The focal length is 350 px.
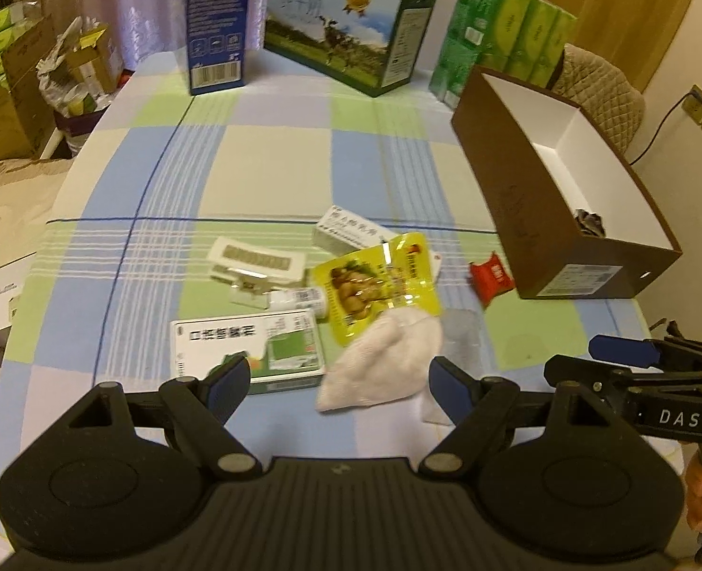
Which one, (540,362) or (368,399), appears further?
(540,362)

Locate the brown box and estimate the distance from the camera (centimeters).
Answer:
[506,203], 39.5 centimeters

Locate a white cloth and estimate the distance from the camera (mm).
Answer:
(383, 360), 239 mm

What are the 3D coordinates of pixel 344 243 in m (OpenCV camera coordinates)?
(-0.006, -0.040, 0.336)

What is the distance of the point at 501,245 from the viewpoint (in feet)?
1.34

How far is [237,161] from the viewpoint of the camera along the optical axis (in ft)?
1.29

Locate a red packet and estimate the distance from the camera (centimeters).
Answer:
(492,276), 34.5 centimeters

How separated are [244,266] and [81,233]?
0.21m

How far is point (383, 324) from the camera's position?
23.3 cm

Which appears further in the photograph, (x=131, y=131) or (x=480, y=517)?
(x=131, y=131)

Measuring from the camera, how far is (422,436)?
0.27 m

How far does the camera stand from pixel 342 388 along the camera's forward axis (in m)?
0.24

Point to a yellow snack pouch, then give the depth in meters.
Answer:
[380, 286], 0.307 meters

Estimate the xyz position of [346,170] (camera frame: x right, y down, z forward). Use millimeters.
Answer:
(-6, -142, 420)

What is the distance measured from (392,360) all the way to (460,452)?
0.18m

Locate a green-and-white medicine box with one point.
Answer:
(248, 349)

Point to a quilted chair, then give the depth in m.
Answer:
(600, 94), 0.630 m

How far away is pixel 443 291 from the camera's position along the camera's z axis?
354 mm

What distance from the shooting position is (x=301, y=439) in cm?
25.1

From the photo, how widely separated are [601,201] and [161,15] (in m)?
1.64

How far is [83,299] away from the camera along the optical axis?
0.875 feet

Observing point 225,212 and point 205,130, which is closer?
point 225,212

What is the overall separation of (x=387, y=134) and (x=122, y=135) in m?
0.39
